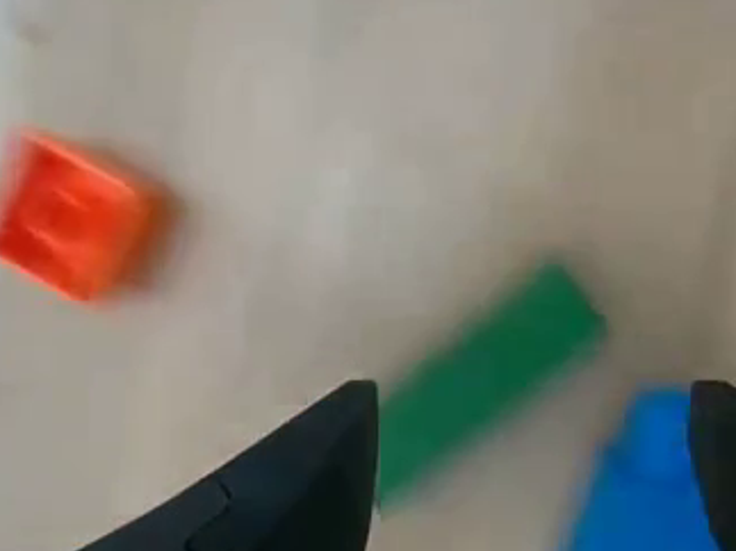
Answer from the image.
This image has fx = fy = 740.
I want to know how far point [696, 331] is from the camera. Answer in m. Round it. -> I'd say 0.18 m.
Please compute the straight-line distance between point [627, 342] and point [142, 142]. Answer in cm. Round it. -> Estimated: 14 cm.
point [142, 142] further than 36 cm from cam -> No
